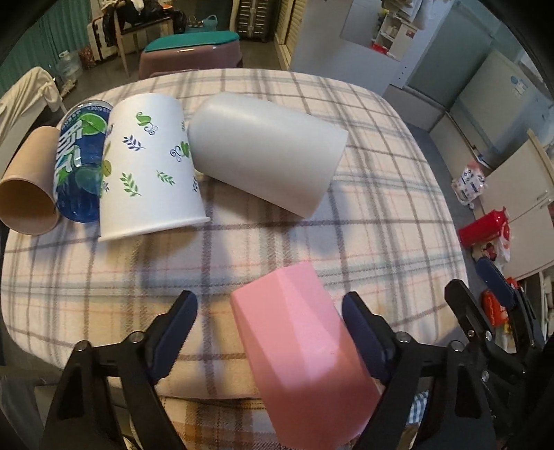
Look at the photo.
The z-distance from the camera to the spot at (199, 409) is 107 millimetres.
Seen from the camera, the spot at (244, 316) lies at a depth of 96 millimetres.
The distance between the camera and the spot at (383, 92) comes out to 952 millimetres.
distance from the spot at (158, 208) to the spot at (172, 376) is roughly 112 millimetres
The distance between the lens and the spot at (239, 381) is 118 millimetres.
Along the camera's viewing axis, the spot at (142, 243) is 144 millimetres out.
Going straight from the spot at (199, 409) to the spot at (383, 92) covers 1523 millimetres.
